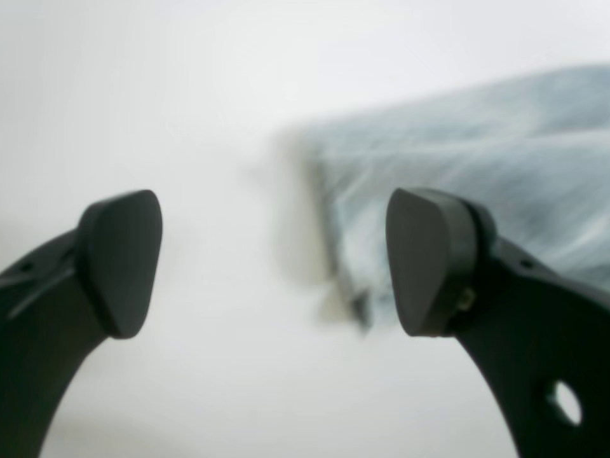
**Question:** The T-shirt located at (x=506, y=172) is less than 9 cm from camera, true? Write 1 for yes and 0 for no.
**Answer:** 0

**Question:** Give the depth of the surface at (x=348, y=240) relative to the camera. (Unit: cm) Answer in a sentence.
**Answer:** In this image, the depth of the surface at (x=348, y=240) is roughly 19.3 cm.

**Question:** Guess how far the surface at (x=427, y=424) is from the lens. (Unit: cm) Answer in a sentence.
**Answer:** Seen from the camera, the surface at (x=427, y=424) lies at a depth of 20.2 cm.

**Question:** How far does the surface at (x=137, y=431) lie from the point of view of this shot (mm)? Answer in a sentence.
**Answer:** The range from the camera to the surface at (x=137, y=431) is 207 mm.

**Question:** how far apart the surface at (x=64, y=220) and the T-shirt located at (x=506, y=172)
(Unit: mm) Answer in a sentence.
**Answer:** The distance from the surface at (x=64, y=220) to the T-shirt located at (x=506, y=172) is 256 mm.

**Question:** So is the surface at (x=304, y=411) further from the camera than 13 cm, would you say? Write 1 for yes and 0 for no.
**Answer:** 1

